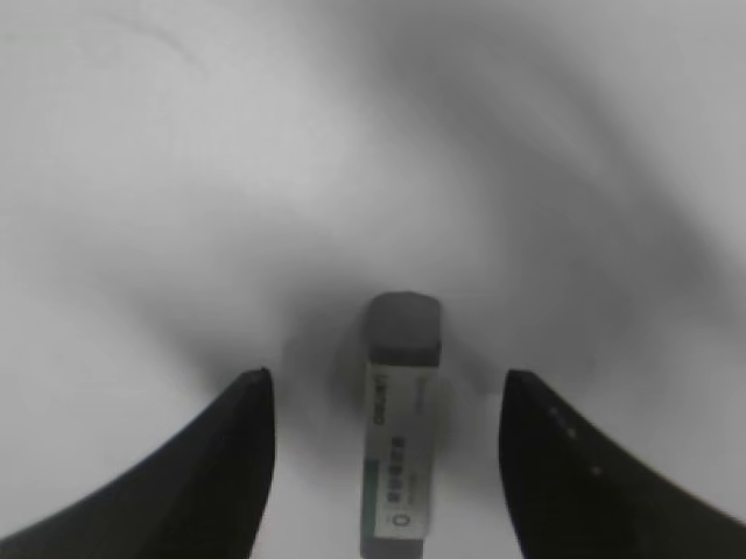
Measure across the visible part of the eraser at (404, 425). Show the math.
Physical span ≈ 1.5 cm
Edges: (366, 425), (435, 426)
Apparent span = √((435 − 366)² + (426 − 425)²) = 69 px
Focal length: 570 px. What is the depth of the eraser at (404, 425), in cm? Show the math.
Distance = focal length × physical span / apparent span = 570 × 1.5 / 69 = 12.4 cm
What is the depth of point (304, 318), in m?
0.130
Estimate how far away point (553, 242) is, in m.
0.123
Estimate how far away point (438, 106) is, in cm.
11.5
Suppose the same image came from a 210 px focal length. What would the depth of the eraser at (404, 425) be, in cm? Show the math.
Distance = focal length × physical span / apparent span = 210 × 1.5 / 69 = 4.6 cm
